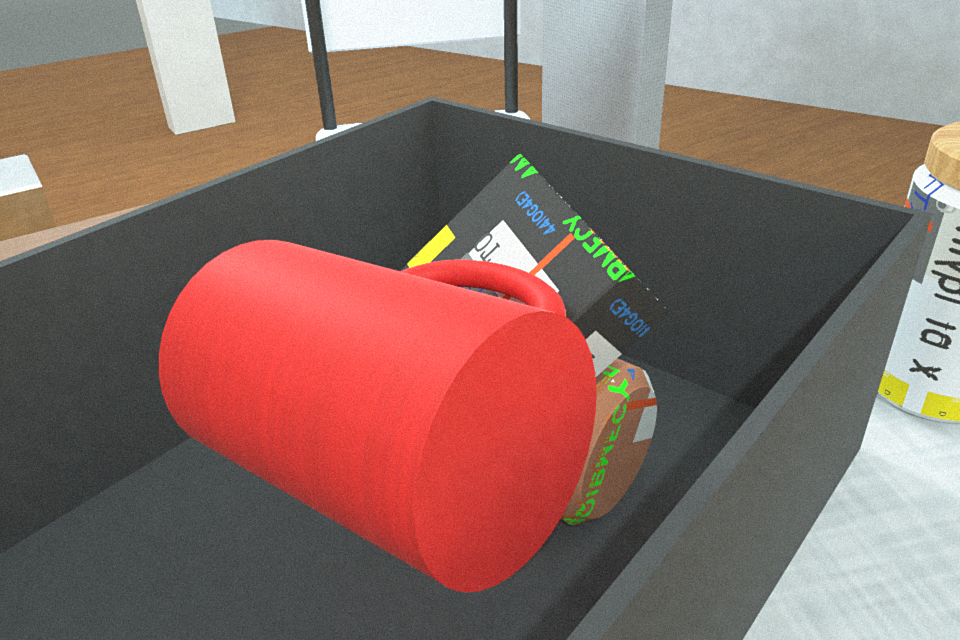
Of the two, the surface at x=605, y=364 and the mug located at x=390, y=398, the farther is the surface at x=605, y=364.
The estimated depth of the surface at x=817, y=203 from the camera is 12.7 inches.
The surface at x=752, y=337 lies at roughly 14.6 inches from the camera.
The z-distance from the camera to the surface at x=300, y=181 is 15.1 inches.
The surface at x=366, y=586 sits 12.1 inches from the camera.
